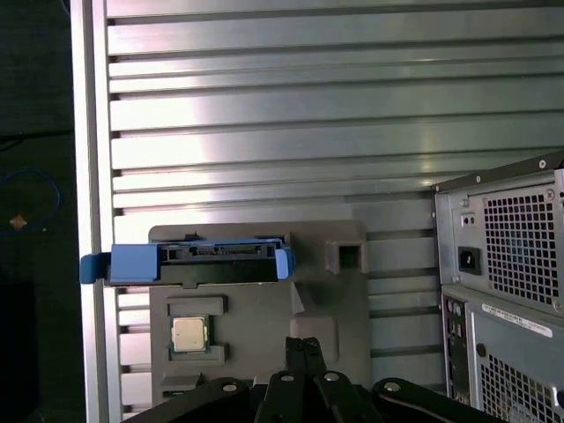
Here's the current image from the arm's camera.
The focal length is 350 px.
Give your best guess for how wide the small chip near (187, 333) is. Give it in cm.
3.6
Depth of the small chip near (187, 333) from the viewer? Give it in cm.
32.9
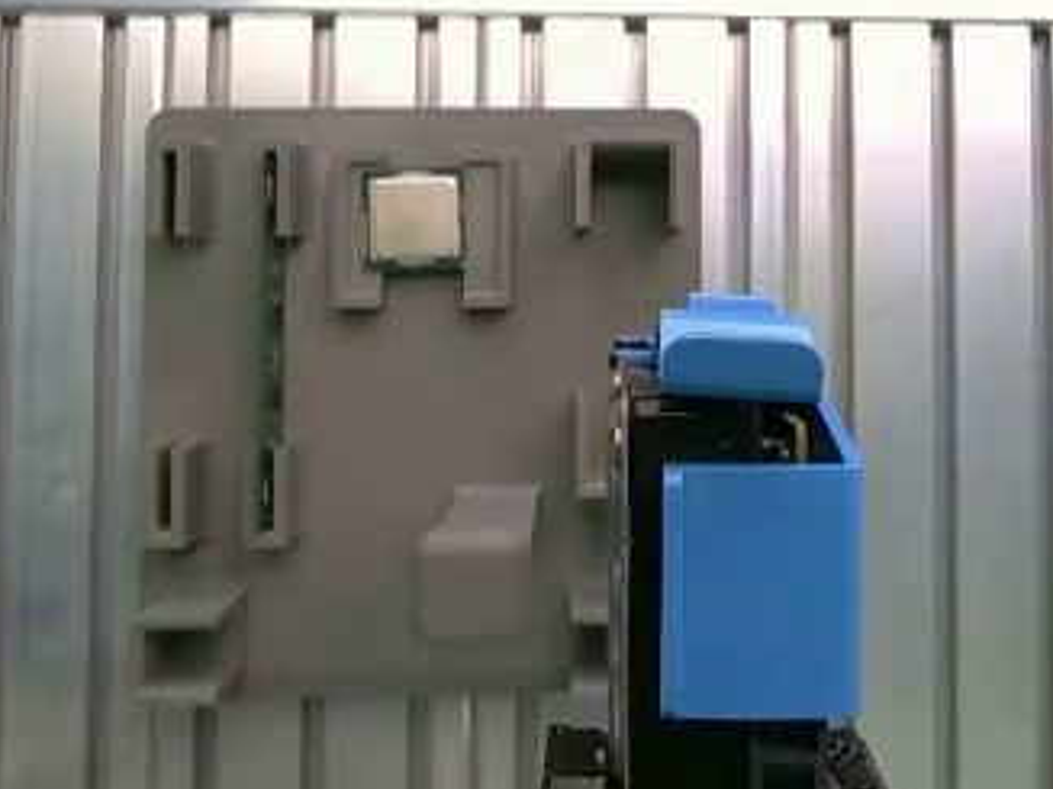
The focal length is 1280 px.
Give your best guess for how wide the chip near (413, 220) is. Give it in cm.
3.3
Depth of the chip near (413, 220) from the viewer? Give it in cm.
46.3
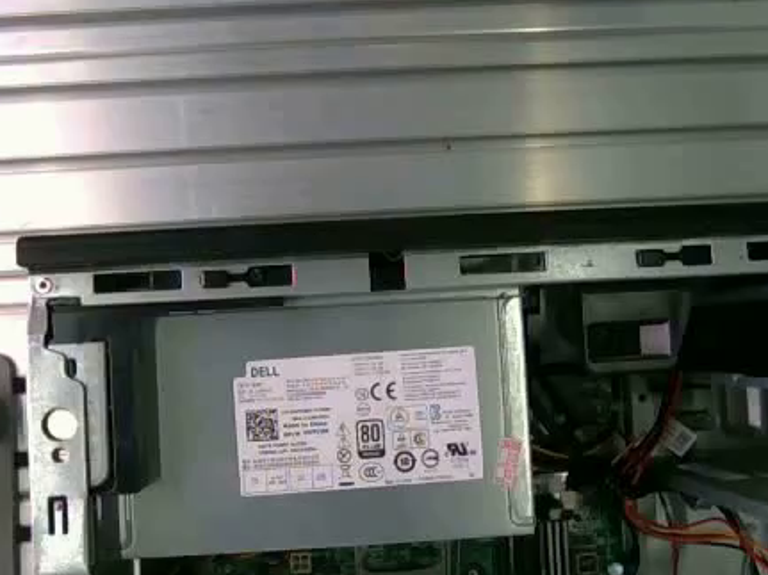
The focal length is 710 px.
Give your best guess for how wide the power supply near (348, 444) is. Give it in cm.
7.5
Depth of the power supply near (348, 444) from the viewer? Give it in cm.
22.1
